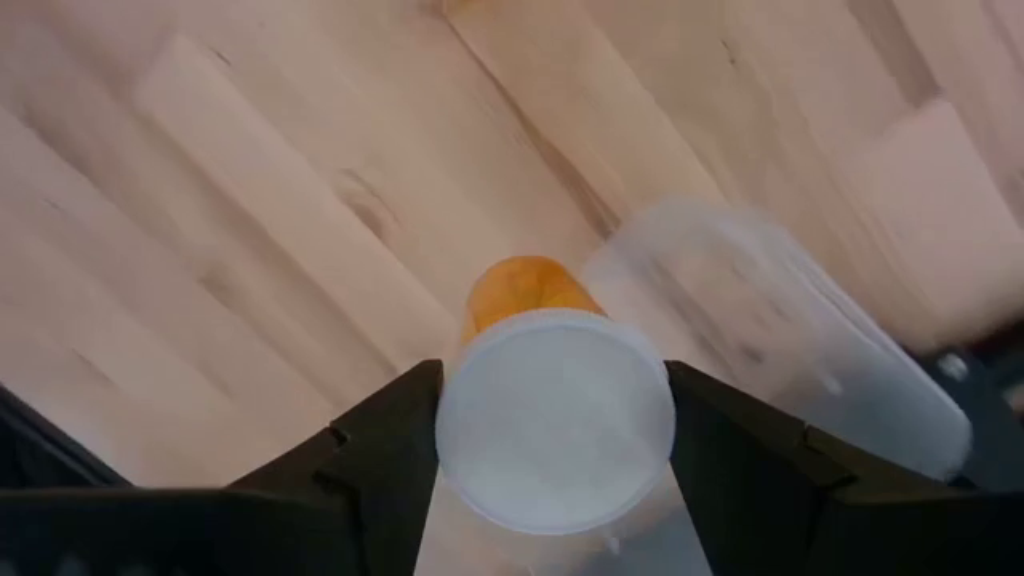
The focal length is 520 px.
### For a two-finger grasp, how wide is the white cap near 556,413, in inches? Digits only.
1.7

### Report the depth value at the white cap near 556,413. Measure in inches. Digits only.
3.6

